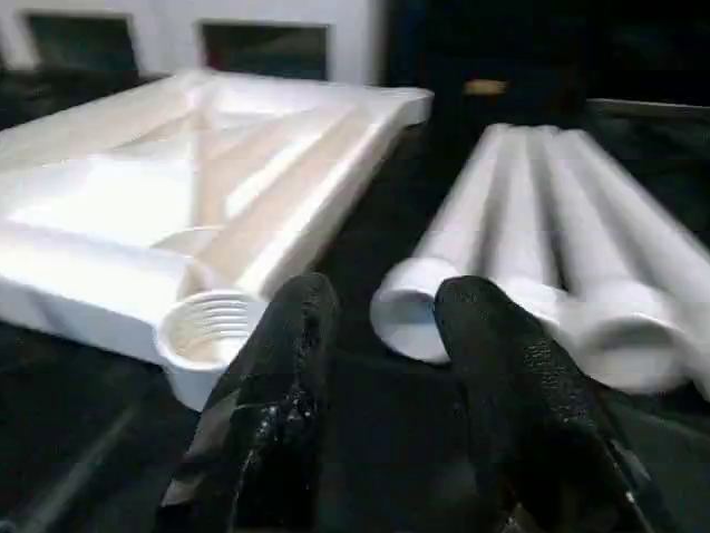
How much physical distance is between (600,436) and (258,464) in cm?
4.9

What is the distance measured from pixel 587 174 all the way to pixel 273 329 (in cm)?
34.5

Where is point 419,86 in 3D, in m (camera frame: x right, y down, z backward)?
(0.098, -0.274, -0.672)

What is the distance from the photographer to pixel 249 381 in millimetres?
73

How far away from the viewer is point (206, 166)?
1.239 feet

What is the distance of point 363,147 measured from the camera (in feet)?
1.27

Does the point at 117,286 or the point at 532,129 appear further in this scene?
the point at 532,129

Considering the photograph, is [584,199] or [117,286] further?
[584,199]

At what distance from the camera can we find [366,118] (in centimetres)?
46.7

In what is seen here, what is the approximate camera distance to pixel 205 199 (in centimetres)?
32.4

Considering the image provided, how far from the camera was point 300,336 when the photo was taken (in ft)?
0.27

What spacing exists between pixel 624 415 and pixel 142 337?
22.0 centimetres

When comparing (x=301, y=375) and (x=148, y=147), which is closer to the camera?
(x=301, y=375)

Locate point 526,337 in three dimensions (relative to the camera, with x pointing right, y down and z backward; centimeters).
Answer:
(3.1, 1.3, -7.9)

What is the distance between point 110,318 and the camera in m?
0.21

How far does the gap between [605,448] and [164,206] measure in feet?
1.03

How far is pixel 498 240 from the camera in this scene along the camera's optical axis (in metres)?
0.26

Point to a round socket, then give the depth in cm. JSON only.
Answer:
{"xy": [210, 328], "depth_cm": 19.2}
